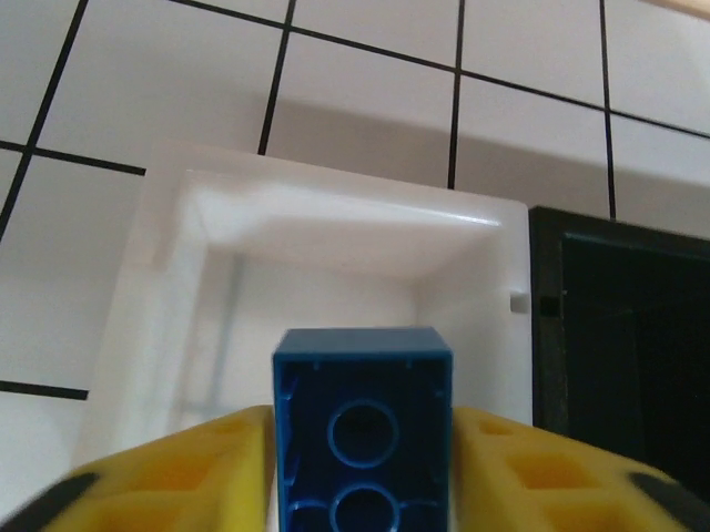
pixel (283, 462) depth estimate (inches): 3.2
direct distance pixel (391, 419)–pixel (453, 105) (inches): 8.2
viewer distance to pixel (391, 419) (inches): 3.3
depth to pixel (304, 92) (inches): 9.0
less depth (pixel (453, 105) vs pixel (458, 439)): pixel (458, 439)
